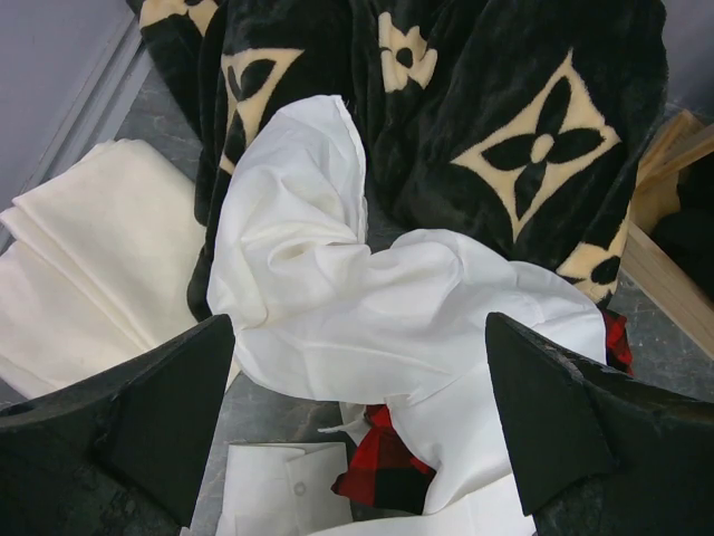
To be in line with the cream cloth near <97, 267>, the fingertips should slide 24.1 cm to the left.
The approach-axis offset between the TCP and the cream cloth near <97, 267> is 17.4 cm.
